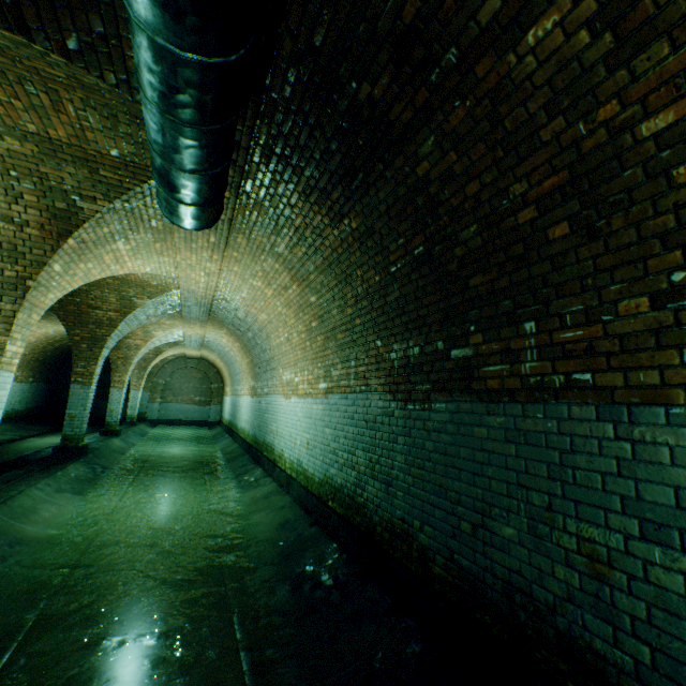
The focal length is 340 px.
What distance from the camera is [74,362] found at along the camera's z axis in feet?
29.9

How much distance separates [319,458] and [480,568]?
3510 millimetres

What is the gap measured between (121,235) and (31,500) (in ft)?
14.7

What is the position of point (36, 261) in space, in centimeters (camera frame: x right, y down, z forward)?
(-423, -113, 474)

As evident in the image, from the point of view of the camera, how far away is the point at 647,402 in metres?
1.71

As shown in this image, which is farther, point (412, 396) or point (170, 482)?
point (170, 482)

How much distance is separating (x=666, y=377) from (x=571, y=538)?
1036 mm

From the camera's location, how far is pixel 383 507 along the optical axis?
380 centimetres

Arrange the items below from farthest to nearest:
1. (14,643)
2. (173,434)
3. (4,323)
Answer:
(173,434) > (4,323) > (14,643)

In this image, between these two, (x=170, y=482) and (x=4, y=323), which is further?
(x=170, y=482)

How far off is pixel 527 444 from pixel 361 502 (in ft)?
8.40

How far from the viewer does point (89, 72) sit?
2779 millimetres

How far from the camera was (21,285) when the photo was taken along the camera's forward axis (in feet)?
15.7

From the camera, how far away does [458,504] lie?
110 inches

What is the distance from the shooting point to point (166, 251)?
21.0 feet

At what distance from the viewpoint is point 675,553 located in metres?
1.56

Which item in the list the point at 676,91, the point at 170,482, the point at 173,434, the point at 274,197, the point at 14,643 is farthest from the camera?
the point at 173,434

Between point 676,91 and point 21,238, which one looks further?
point 21,238

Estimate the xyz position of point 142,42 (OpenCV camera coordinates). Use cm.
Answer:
(-104, -155, 177)

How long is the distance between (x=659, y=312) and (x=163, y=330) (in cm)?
1462

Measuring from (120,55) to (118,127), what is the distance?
99 centimetres

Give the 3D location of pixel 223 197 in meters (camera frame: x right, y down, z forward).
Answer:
(-1.18, -1.43, 3.38)

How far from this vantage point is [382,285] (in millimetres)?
3971
